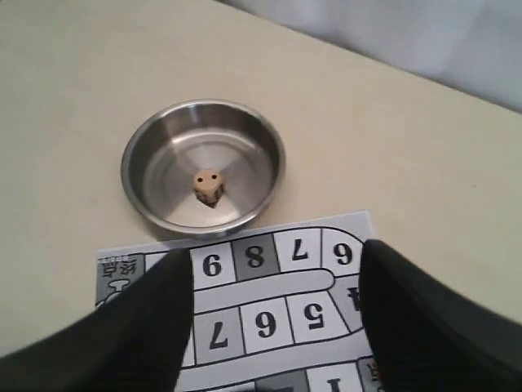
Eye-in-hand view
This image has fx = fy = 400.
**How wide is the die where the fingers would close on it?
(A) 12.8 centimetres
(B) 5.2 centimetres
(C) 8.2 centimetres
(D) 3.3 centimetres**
(D)

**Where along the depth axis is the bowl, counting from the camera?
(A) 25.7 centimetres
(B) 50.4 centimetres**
(B)

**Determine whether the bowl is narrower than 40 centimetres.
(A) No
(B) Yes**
(B)

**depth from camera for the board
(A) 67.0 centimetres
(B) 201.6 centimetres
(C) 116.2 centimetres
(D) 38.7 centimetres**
(D)

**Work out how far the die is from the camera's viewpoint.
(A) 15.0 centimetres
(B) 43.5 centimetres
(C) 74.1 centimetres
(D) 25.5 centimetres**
(B)

